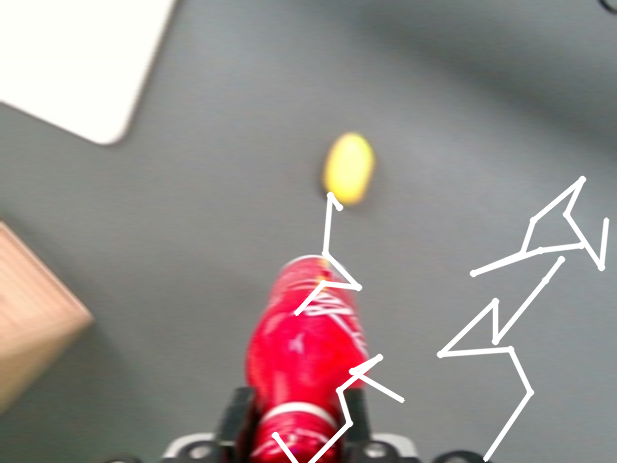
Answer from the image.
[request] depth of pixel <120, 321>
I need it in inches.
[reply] approx. 25.8 inches
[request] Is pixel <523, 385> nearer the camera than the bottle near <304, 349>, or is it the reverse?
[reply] the bottle near <304, 349>
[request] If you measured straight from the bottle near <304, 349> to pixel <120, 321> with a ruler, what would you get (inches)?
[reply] approx. 22.3 inches
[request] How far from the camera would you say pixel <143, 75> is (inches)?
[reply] approx. 25.2 inches
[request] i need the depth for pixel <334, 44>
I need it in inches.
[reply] approx. 24.6 inches
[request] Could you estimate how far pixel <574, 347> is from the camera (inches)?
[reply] approx. 24.4 inches
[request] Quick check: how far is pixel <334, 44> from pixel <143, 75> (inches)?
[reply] approx. 10.1 inches
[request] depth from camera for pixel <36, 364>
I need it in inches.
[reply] approx. 24.5 inches
